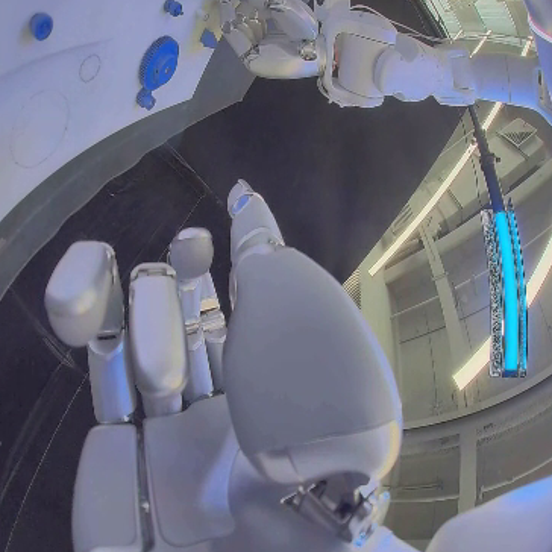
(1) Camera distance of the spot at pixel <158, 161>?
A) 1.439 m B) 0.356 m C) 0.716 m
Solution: C)
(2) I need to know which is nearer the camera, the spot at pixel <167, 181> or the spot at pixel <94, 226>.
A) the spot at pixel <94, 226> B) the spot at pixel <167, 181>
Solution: A)
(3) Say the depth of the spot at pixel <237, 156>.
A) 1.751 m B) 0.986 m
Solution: B)
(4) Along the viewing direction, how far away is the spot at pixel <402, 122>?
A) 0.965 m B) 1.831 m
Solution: A)
